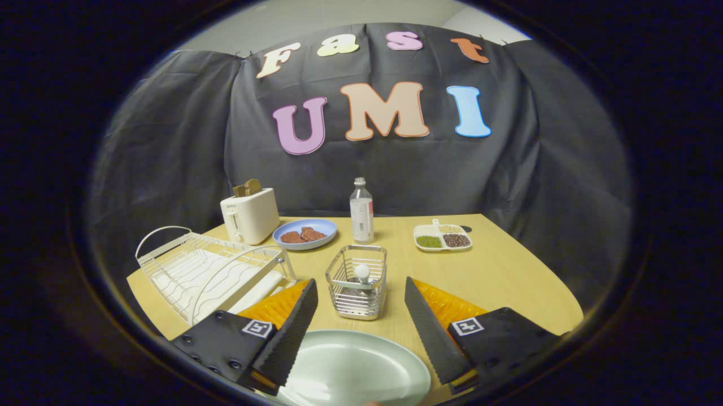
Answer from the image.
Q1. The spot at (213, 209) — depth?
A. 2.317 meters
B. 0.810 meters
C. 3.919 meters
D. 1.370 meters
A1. B

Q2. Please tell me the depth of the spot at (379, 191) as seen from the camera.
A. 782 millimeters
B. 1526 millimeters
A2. A

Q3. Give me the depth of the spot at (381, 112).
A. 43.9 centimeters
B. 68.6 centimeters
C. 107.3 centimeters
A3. B

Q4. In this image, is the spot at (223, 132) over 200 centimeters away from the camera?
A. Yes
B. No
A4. B

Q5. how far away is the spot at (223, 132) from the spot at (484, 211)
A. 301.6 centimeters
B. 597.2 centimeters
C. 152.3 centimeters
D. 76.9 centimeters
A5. C

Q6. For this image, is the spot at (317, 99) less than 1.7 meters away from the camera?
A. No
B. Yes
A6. B

